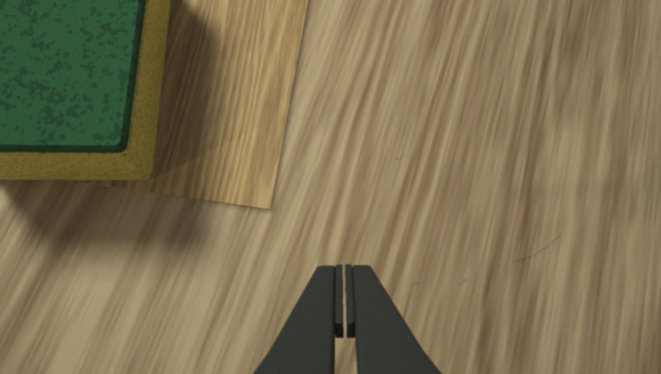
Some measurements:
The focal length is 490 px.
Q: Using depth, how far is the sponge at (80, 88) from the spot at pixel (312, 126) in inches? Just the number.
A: 3.8
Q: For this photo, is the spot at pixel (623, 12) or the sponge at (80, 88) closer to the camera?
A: sponge at (80, 88)
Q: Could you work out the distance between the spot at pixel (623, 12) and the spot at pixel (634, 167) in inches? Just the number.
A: 3.5
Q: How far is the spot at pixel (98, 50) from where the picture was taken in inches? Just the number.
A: 7.6
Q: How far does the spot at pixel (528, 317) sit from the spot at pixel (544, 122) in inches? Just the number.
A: 3.7
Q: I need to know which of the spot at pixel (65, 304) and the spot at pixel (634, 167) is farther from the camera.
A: spot at pixel (634, 167)
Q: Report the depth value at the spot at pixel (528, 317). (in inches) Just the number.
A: 8.2
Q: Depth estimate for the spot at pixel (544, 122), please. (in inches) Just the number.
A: 9.3
